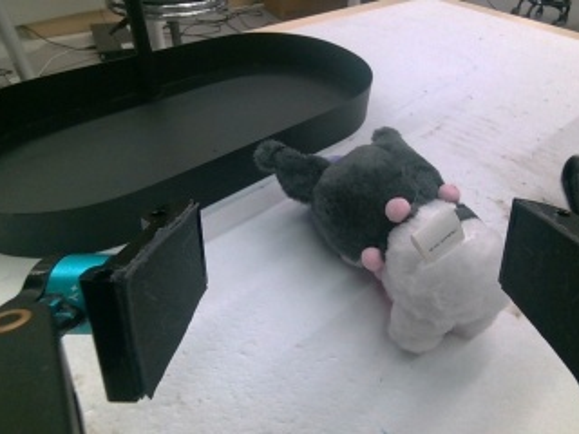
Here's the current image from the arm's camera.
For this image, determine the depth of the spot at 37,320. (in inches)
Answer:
I'd estimate 2.6 in.
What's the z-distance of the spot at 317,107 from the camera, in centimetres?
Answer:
That's 31.8 cm.
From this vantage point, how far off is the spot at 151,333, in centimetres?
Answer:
Around 7.8 cm.
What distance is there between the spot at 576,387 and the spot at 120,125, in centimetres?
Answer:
About 31.0 cm.
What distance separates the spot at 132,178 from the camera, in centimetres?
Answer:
24.8 cm, roughly.
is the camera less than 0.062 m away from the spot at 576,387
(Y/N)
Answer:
N
